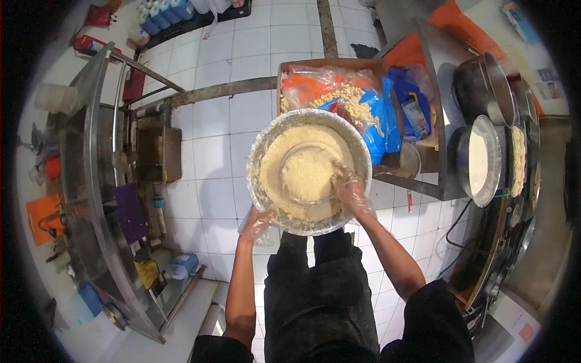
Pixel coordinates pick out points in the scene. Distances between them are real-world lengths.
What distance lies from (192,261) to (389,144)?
4.942 ft

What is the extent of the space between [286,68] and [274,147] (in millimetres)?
324

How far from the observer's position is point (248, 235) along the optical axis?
451mm

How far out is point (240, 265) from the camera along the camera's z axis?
415 millimetres

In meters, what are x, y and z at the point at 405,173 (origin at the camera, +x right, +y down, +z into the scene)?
(0.644, -0.052, 0.962)

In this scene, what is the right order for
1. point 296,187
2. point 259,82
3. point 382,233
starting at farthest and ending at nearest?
1. point 259,82
2. point 296,187
3. point 382,233

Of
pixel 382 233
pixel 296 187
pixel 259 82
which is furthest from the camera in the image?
pixel 259 82

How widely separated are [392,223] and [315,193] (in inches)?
46.48

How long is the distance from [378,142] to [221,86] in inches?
46.59

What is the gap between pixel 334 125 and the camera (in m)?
0.500

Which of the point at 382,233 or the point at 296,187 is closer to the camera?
the point at 382,233

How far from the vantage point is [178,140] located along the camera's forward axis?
1.170 metres

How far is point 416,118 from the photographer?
2.735 feet

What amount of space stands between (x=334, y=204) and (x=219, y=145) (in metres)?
1.001

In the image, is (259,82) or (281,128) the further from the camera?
(259,82)

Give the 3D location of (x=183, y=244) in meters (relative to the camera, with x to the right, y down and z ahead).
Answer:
(-0.910, 0.504, 1.240)

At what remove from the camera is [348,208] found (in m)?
0.436

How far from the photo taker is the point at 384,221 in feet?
4.516

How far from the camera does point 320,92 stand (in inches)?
23.70

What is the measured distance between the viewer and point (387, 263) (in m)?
0.364

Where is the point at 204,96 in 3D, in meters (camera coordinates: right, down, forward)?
(-0.699, -0.657, 1.178)

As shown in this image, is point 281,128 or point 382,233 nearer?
point 382,233

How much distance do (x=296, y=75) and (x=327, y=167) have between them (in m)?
0.383
